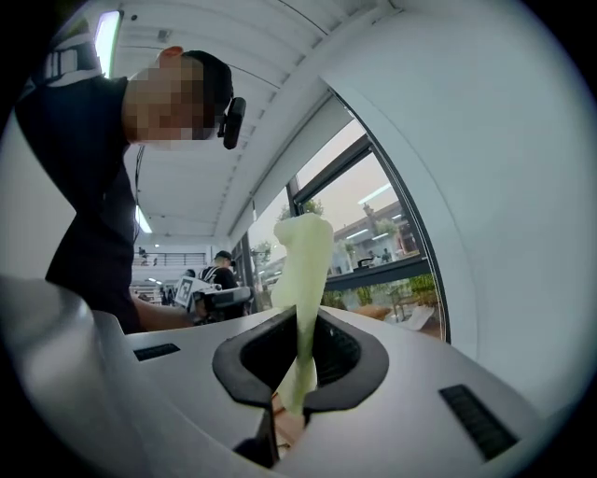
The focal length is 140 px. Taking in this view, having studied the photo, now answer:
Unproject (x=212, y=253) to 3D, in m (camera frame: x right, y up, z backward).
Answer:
(-2.508, -0.426, -3.415)

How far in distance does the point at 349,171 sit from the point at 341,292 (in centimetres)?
93.5

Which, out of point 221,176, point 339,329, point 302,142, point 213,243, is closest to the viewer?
point 339,329

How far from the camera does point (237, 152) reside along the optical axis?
1.694 m

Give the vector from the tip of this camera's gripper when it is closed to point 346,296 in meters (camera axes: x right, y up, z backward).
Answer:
(0.343, -0.415, -0.944)

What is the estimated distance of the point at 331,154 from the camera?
1015 millimetres

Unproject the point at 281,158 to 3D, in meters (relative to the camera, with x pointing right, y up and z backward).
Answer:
(-0.269, 0.925, -1.495)

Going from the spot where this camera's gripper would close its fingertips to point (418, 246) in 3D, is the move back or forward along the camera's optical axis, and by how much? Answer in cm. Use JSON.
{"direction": "forward", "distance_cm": 48.0}

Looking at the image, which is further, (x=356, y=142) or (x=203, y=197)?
(x=203, y=197)

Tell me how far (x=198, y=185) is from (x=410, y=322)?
314.8cm

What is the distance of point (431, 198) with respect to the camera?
36.6cm

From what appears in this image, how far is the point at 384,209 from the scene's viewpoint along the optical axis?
75.6cm

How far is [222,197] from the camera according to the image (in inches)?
95.77

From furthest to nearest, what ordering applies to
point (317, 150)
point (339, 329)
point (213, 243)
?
1. point (213, 243)
2. point (317, 150)
3. point (339, 329)

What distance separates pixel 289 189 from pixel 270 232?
2.176 feet

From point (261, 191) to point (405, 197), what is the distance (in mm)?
1730

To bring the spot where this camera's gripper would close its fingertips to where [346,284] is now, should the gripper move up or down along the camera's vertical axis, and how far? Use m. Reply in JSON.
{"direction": "down", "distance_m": 0.262}

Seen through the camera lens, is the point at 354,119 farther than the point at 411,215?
Yes

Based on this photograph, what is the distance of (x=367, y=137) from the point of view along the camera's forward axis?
2.478 ft

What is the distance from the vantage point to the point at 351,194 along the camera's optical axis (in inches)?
36.49

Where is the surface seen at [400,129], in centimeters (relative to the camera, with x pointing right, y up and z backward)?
(38.2, 43.2, -41.0)

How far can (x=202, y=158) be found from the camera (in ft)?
5.167

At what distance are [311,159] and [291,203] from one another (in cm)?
44.9

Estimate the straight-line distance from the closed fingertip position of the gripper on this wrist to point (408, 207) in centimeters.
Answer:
77.4

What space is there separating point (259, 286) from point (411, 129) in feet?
7.992

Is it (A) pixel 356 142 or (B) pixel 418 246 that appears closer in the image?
(B) pixel 418 246

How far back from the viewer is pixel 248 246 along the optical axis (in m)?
2.374
